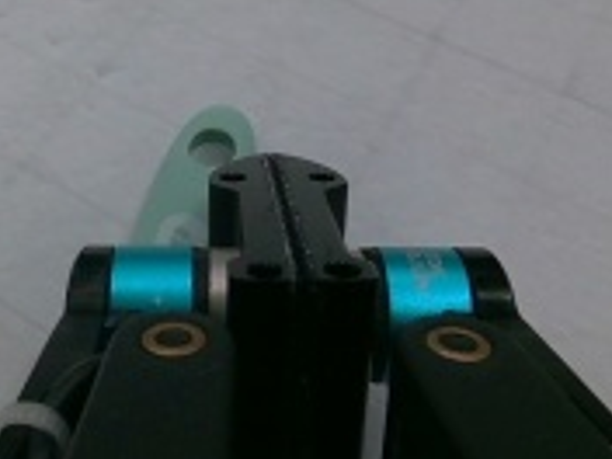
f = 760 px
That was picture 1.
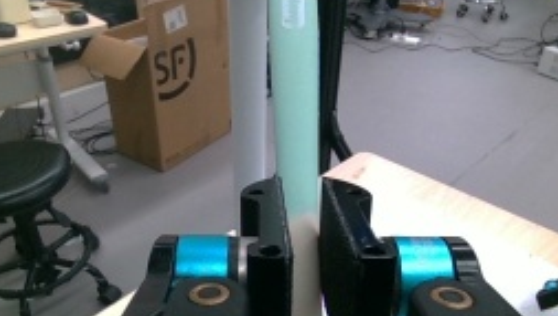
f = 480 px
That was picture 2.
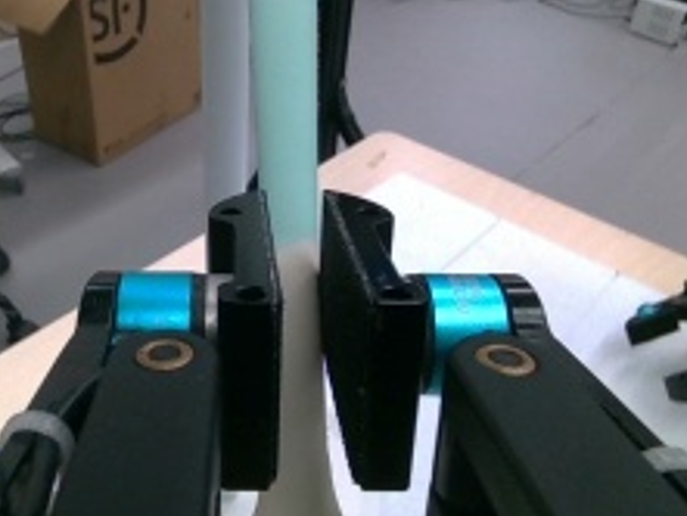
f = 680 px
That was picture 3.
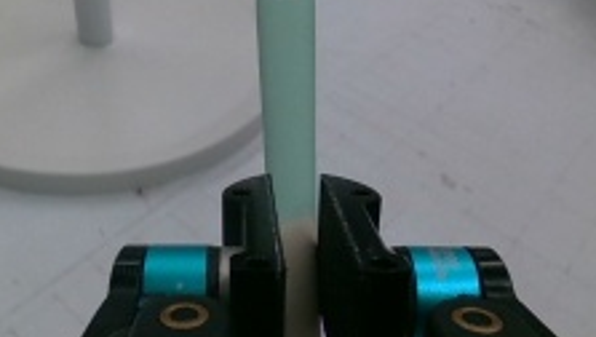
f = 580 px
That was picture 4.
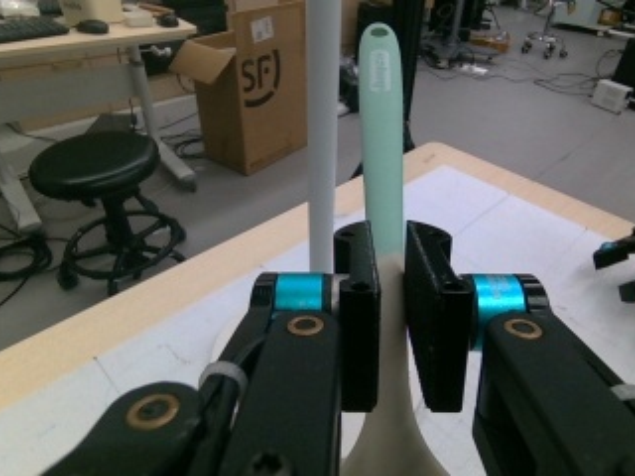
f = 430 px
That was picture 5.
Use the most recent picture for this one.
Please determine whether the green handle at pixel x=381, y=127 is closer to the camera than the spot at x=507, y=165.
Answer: Yes
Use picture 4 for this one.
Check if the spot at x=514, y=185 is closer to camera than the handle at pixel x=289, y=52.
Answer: No
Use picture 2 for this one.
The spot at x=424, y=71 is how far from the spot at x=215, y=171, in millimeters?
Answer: 1682 mm
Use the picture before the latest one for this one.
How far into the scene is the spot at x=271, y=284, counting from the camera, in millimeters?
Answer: 79 mm
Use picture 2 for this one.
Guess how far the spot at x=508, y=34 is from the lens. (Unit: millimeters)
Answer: 3791 mm
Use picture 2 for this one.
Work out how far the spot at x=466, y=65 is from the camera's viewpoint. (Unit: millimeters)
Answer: 3166 mm
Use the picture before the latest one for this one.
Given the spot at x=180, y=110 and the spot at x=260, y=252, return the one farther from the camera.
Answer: The spot at x=180, y=110
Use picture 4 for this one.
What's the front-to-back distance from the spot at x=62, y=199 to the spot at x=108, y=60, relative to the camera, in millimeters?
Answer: 56 mm
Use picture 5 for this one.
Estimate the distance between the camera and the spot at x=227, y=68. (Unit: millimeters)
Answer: 1682 mm
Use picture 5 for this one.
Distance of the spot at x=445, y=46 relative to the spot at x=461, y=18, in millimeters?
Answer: 337 mm
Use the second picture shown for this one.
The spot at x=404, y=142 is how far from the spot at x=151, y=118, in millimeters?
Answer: 1151 mm
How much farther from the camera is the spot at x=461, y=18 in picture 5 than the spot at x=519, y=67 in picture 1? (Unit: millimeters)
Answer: 3429 mm
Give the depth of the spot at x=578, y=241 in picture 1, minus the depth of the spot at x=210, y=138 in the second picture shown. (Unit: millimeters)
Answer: -2022 mm
